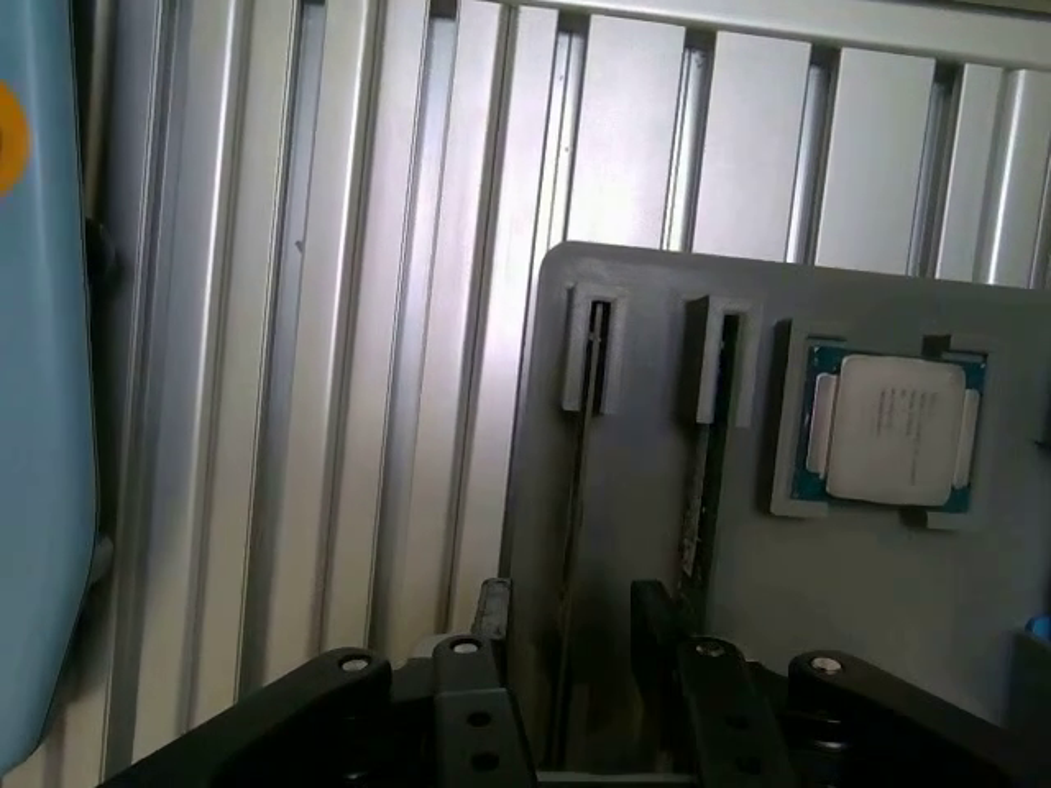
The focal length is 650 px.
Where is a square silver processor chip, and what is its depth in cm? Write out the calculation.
Pixel: (899, 406)
Edges: (887, 502), (904, 359)
Span in the image = √((904 − 887)² + (502 − 359)²) = 144 px
Physical span ≈ 4.2 cm
Distance from the camera = focal length × physical span ÷ span in the image = 650 × 4.2 ÷ 144 = 19.0 cm
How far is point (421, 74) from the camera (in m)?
0.200
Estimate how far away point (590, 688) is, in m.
0.201
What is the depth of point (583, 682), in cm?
20.1
